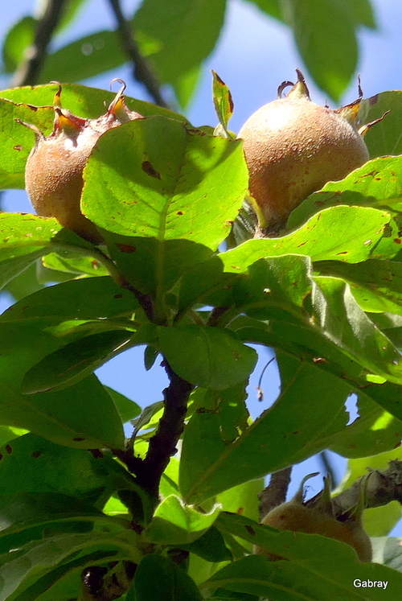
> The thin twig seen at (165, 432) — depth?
The picture puts the thin twig seen at (165, 432) at a depth of 31.7 cm.
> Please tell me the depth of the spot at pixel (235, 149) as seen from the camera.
The distance from the camera to the spot at pixel (235, 149) is 27.5 cm.
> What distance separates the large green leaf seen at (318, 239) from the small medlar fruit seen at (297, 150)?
Between the large green leaf seen at (318, 239) and the small medlar fruit seen at (297, 150), the distance is 3.2 cm.
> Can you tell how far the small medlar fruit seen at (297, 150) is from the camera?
From where the picture was taken, the small medlar fruit seen at (297, 150) is about 30.9 cm away.
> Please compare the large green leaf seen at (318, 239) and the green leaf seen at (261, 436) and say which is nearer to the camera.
For the large green leaf seen at (318, 239) versus the green leaf seen at (261, 436), closer to the camera is the large green leaf.
